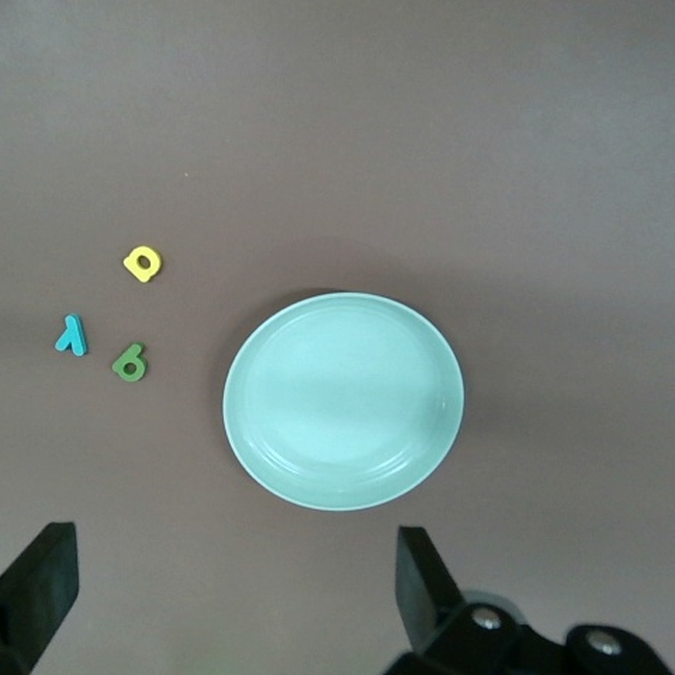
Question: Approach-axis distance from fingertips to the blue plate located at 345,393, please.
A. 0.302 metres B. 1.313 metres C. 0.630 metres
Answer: A. 0.302 metres

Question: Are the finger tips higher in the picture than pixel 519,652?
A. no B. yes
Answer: B. yes

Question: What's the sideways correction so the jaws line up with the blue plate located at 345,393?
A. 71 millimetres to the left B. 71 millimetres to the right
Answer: B. 71 millimetres to the right

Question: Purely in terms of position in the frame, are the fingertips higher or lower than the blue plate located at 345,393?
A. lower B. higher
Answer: A. lower

